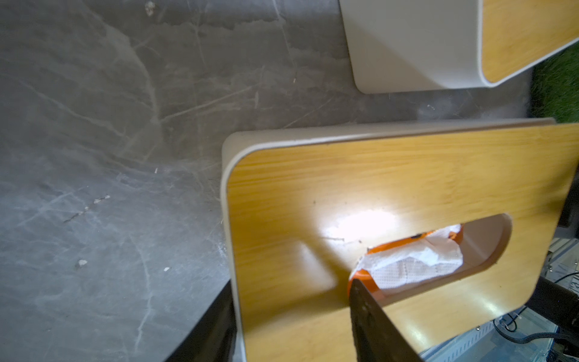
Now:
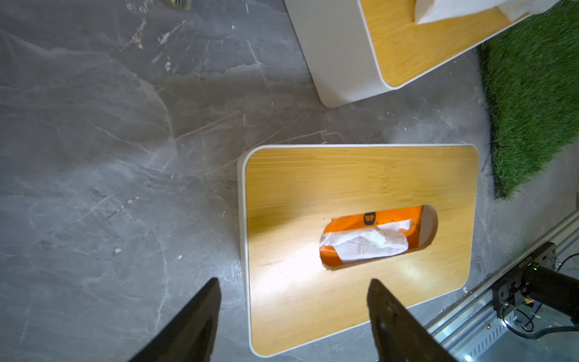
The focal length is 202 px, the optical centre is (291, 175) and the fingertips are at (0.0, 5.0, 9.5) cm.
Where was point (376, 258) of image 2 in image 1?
[425, 283]
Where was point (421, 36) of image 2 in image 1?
[540, 7]
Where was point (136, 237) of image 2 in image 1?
[107, 246]
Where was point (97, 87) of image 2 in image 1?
[35, 29]
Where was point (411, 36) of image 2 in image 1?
[530, 5]
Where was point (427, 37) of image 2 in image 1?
[547, 9]
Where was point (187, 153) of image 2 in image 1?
[177, 140]
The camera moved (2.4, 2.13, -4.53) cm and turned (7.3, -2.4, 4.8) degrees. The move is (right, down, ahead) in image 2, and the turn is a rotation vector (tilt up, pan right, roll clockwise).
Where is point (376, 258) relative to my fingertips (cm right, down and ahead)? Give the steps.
In image 1: (425, 283)
Lens distortion: small
Without the rotation = (425, 283) rotated by (-7.3, 2.4, -4.8) degrees = (460, 309)
Parallax in x = 460 - 376 = 84 px
Pixels from centre = 460 - 291 = 169 px
Depth = (focal length × move right - pixels from centre × move ahead) / parallax = (202 × 2.4 - 169 × (-4.53)) / 84 = (484.8 - (-765.57)) / 84 = 1250.37 / 84 = 14.9 cm
Right of the camera ≈ 6.3 cm
Down from the camera ≈ 5.7 cm
From the fingertips = (right, down, depth) - fingertips = (6.3, 5.7, 14.9) - (0.0, 5.0, 9.5) = (6.3, 0.7, 5.4) cm
If I closed now, would that point be between the fingertips? no
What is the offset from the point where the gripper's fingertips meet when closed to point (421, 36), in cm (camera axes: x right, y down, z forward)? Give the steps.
In image 1: (540, 7)
Lens distortion: small
Without the rotation = (540, 7) rotated by (-7.3, 2.4, -4.8) degrees = (523, 21)
Parallax in x = 523 - 421 = 102 px
Pixels from centre = 523 - 291 = 232 px
Depth = (focal length × move right - pixels from centre × move ahead) / parallax = (202 × 2.4 - 232 × (-4.53)) / 102 = (484.8 - (-1050.96)) / 102 = 1535.76 / 102 = 15.1 cm
Right of the camera ≈ 9.7 cm
Down from the camera ≈ -9.7 cm
From the fingertips = (right, down, depth) - fingertips = (9.7, -9.7, 15.1) - (0.0, 5.0, 9.5) = (9.7, -14.7, 5.6) cm
If I closed now, would that point be between the fingertips? no
